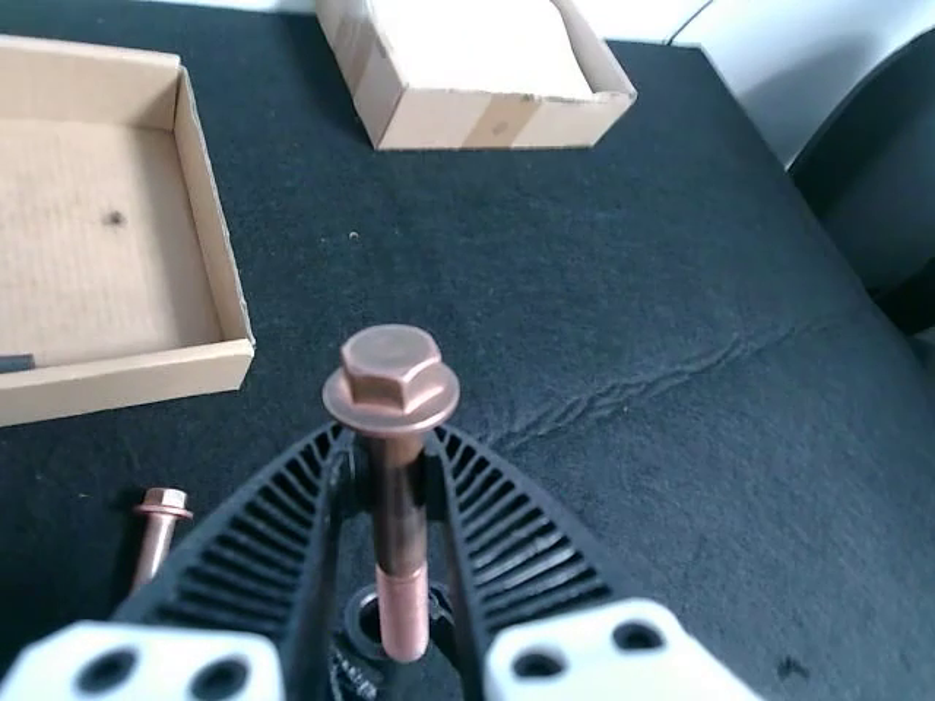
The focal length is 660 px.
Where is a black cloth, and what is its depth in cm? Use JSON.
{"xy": [661, 336], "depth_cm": 42.3}
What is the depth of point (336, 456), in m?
0.11
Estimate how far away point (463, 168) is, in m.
0.41
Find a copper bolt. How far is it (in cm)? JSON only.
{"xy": [395, 390], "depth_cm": 10.2}
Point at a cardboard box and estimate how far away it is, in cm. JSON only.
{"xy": [121, 298], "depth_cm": 27.4}
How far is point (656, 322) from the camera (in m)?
0.43
